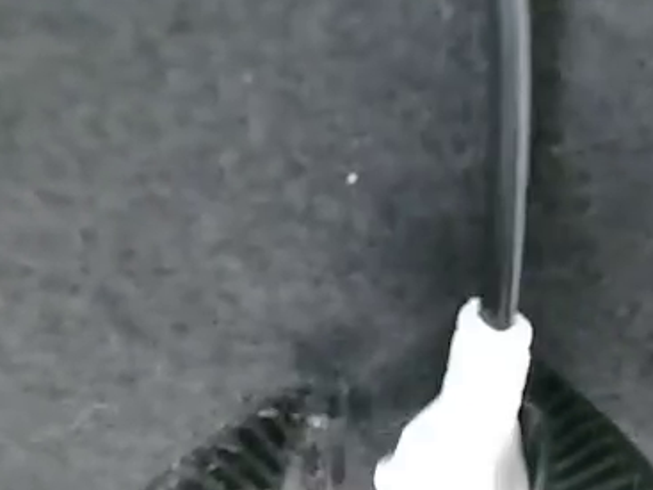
How far does the spot at pixel 422,32 lie from the point of view of this shot?
Options: 0.04 metres | 0.08 metres
Answer:
0.08 metres
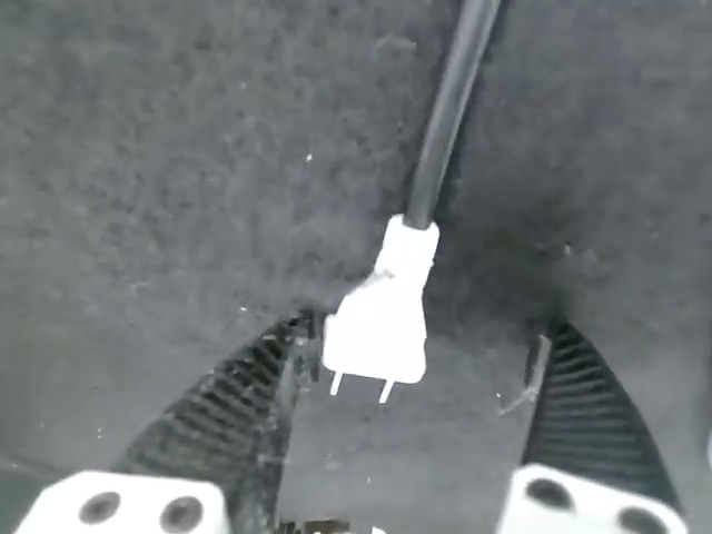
How far does the spot at pixel 607,180 lie from the point of view of this shot?
Options: 0.03 metres | 0.09 metres | 0.05 metres
Answer:
0.09 metres
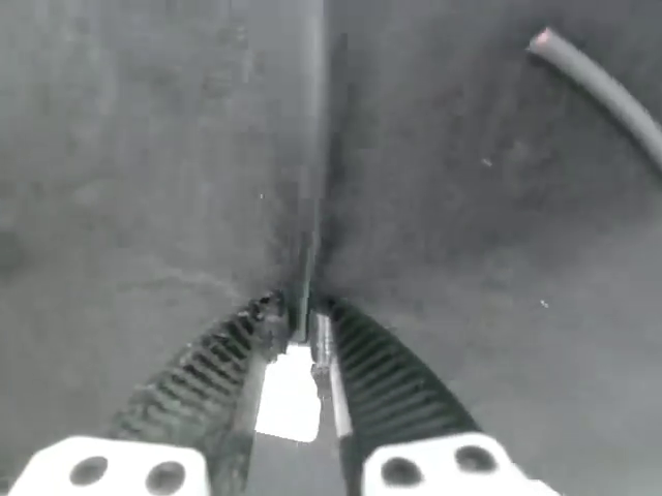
How far does the spot at pixel 221,60 lie from the point of view of this shot?
Options: 0.18 metres | 0.09 metres
Answer:
0.09 metres
